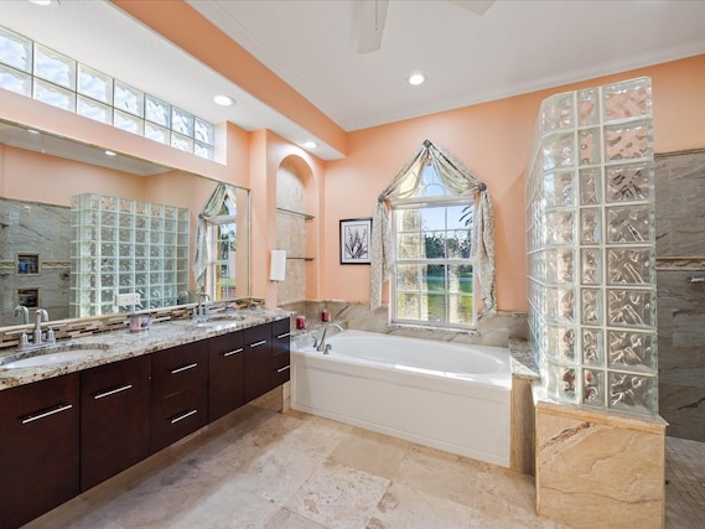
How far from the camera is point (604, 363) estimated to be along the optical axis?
5.03ft

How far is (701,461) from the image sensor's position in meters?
2.02

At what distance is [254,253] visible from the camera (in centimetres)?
299

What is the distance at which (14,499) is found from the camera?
116cm

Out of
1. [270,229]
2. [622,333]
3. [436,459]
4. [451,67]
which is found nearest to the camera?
[622,333]

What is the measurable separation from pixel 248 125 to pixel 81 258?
5.77ft

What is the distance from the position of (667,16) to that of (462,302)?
8.29 ft

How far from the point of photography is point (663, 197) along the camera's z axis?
2310 mm

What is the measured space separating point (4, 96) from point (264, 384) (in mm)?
2304

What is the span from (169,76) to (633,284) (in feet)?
10.1

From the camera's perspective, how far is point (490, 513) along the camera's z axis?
5.38 ft

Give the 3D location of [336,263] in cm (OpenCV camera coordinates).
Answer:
(-20, -2, 372)

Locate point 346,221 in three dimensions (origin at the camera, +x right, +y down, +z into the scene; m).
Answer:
(-0.08, -0.53, 3.64)

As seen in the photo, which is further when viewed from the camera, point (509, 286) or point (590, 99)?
point (509, 286)

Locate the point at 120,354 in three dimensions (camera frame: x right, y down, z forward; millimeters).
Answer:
(-1143, 446, 1487)

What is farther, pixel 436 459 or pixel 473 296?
pixel 473 296

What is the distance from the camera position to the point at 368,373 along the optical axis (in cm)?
246

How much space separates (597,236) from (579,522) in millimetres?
1483

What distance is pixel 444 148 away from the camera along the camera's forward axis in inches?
122

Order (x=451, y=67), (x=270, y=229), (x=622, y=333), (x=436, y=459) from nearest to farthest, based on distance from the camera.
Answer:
(x=622, y=333), (x=436, y=459), (x=451, y=67), (x=270, y=229)

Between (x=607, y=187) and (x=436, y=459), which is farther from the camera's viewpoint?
(x=436, y=459)

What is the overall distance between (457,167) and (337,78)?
1401mm

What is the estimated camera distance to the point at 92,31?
1.70m
